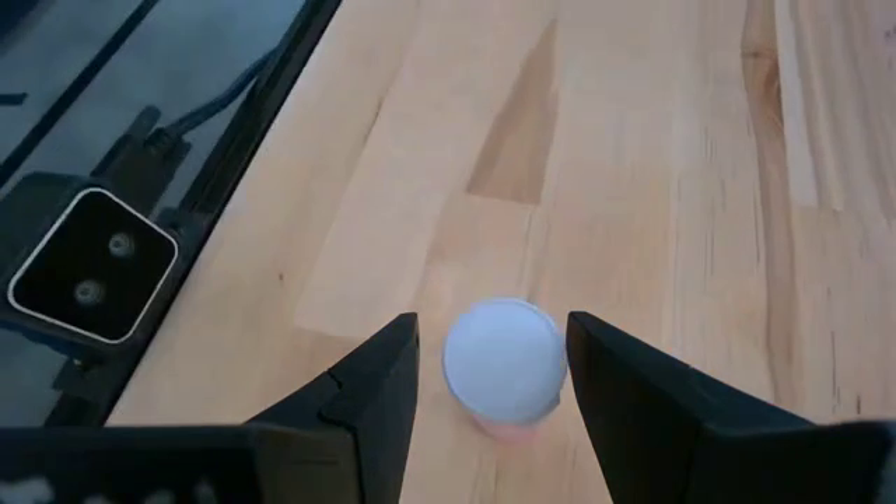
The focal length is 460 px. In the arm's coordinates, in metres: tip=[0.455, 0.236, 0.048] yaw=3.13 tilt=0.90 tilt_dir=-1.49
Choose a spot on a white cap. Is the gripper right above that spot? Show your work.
White cap: at (506, 352)
Spot straight below the gripper: (500, 328)
Offset right in the image ≈ 0.001 m
Offset up in the image ≈ -0.009 m
Image right, in the arm's axes = (cos(yaw), sin(yaw)) = (cos(3.13), sin(3.13)) = (-1.000, 0.012)
Image up, in the arm's axes = (-sin(yaw), cos(yaw)) = (-0.012, -1.000)
Move = offset right * image right + offset up * image up = 0.001 * (-1.000, 0.012) + (-0.009) * (-0.012, -1.000) = (-0.001, 0.009) m
Target = tip + move = (0.455, 0.236) + (-0.001, 0.009) = (0.454, 0.245) m
Distance to move = sqrt((-0.001)^2 + 0.009^2) = 0.009 m
Lined up (within 0.02 m)? 0.009 < 0.02, so yes
